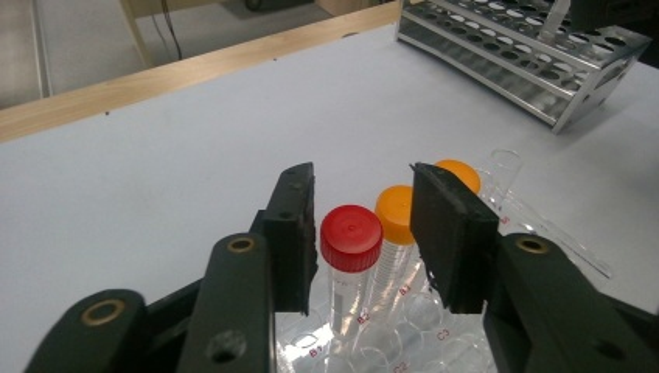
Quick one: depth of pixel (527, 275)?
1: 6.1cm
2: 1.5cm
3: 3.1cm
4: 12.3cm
1: 6.1cm

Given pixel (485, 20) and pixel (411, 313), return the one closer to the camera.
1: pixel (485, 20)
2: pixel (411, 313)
2: pixel (411, 313)

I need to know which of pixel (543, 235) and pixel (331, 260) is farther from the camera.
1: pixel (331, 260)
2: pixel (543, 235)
2: pixel (543, 235)

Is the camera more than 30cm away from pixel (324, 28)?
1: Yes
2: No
1: Yes

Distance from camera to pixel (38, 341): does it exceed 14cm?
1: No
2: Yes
2: Yes

